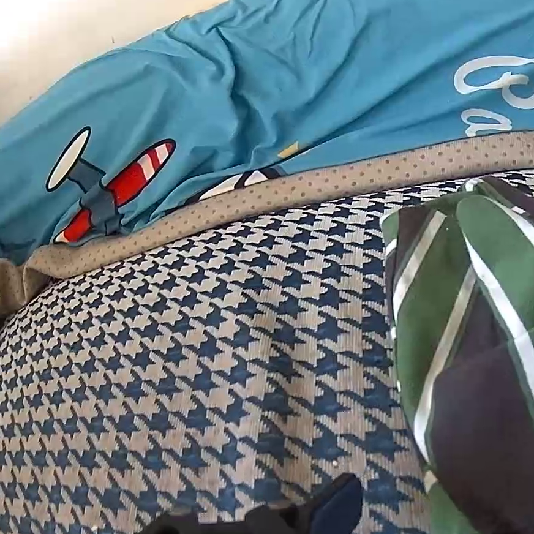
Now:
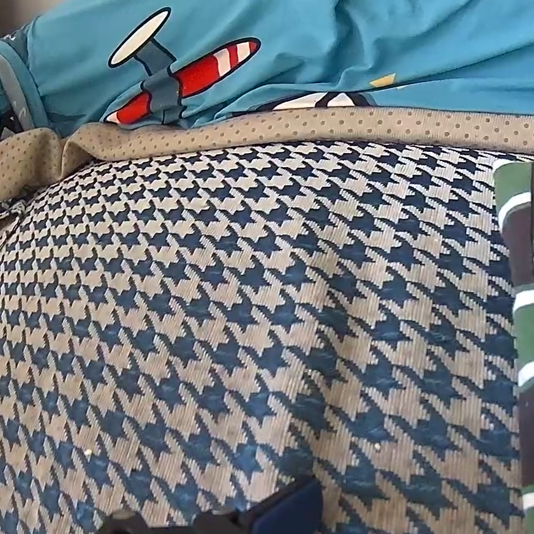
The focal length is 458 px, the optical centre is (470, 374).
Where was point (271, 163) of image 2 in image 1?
[207, 248]
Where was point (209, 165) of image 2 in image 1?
[153, 262]
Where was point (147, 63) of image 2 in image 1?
[81, 182]
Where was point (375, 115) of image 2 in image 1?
[288, 183]
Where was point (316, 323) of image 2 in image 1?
[265, 372]
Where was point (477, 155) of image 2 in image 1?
[384, 195]
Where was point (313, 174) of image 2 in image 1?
[243, 249]
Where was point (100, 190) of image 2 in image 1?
[63, 305]
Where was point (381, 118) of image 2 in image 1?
[293, 184]
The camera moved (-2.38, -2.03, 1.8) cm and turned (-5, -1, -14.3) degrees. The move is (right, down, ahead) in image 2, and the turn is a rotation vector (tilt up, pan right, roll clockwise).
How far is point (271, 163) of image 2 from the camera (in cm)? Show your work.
Match in image 1: (207, 248)
Lens distortion: too large to triangulate
Depth ≈ 25.3 cm
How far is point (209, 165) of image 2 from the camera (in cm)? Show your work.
Match in image 1: (153, 262)
Lens distortion: too large to triangulate
Depth ≈ 25.3 cm
